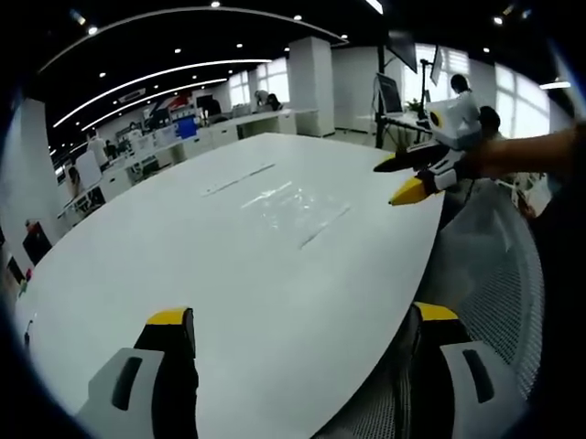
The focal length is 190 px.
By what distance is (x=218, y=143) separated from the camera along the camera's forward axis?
7.469 ft

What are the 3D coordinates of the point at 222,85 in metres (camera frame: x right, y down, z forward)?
(-2.897, -5.169, 5.683)

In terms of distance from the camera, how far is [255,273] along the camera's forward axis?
298 millimetres

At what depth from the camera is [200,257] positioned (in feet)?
1.092

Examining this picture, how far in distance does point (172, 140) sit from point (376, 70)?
4604 millimetres

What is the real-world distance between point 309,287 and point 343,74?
550.3cm

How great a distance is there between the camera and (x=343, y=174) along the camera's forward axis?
0.588 meters

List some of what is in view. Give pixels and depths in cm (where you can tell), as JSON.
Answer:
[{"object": "big white table", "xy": [165, 256], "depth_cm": 33.6}, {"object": "clear resealable bag", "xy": [295, 207]}, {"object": "thin strip", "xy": [237, 180], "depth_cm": 60.9}]

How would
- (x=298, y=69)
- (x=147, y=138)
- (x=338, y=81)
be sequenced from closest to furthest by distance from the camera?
(x=147, y=138) → (x=298, y=69) → (x=338, y=81)

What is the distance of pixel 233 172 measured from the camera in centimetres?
68.0

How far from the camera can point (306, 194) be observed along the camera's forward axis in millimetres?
497

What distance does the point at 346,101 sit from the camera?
170.56 inches

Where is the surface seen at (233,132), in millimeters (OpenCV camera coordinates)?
(-907, -1239, 2412)

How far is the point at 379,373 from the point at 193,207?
1.836 ft

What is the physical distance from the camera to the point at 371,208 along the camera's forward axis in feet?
1.383

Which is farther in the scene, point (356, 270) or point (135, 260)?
point (135, 260)

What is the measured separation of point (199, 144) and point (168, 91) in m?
5.077

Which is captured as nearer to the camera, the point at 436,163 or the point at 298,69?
the point at 436,163
